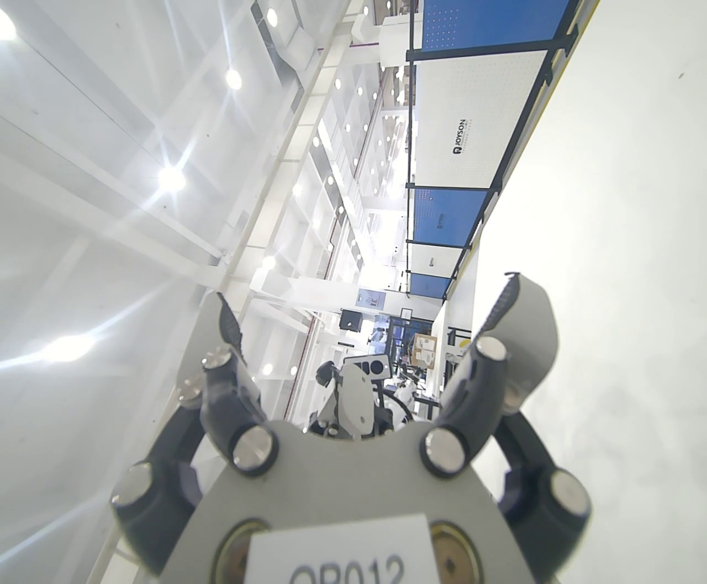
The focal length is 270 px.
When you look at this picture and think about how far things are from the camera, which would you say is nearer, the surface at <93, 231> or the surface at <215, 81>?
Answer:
The surface at <93, 231>, it seems.
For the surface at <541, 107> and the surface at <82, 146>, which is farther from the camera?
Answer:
The surface at <82, 146> is farther.
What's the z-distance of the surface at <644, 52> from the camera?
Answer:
Around 0.20 m.
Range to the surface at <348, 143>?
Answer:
The surface at <348, 143> sits about 8.86 m away.
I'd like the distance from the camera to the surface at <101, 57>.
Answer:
It's roughly 4.05 m from the lens.
